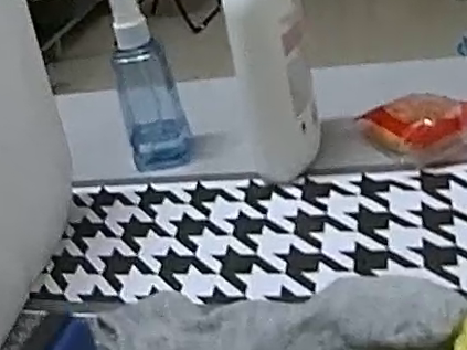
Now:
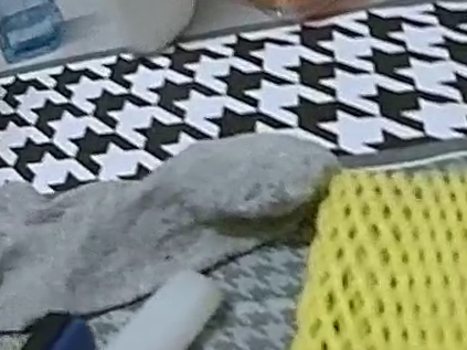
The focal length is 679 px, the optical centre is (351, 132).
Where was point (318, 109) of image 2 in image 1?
[440, 253]
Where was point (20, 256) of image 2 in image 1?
out of view
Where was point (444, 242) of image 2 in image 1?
out of view
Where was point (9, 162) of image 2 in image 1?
[153, 269]
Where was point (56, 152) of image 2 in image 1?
[201, 267]
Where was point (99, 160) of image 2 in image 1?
[244, 279]
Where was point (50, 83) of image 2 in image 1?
[185, 197]
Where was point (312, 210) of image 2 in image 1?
[448, 344]
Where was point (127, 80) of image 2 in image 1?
[262, 205]
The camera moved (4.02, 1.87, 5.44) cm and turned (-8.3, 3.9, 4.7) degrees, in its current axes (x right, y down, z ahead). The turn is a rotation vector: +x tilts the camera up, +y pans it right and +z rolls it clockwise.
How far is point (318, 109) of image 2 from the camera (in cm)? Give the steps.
Same point in image 1: (440, 253)
Lens distortion: small
With the camera's turn undone = (440, 253) rotated by (8.3, -3.9, -4.7) degrees = (398, 147)
Shift in x = 398 - 318 = 80 px
Pixels from centre = 398 - 351 = 47 px
Depth = (focal length * move right - pixels from centre * move ahead) / shift = (679 * 4.02 - 47 * 5.44) / 80 = (2729.58 - 255.68) / 80 = 2473.9 / 80 = 30.9 cm
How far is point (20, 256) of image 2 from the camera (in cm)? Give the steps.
Same point in image 1: out of view, so can't triangulate
Estimated depth ~ 24.3 cm
